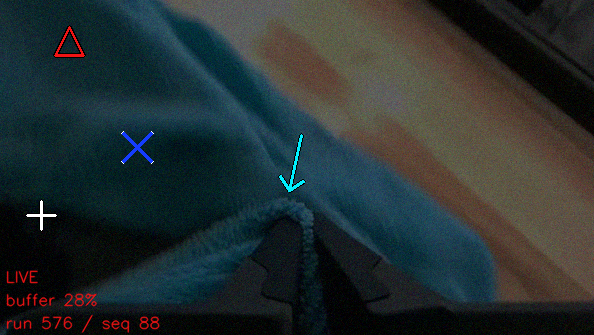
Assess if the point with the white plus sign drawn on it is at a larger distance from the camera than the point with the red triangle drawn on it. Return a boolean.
false

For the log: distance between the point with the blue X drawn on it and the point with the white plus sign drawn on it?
3.7 centimetres

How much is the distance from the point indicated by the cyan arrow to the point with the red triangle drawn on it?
10.3 centimetres

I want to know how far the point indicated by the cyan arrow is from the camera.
13.1 centimetres

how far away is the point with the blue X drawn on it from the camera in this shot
12.1 centimetres

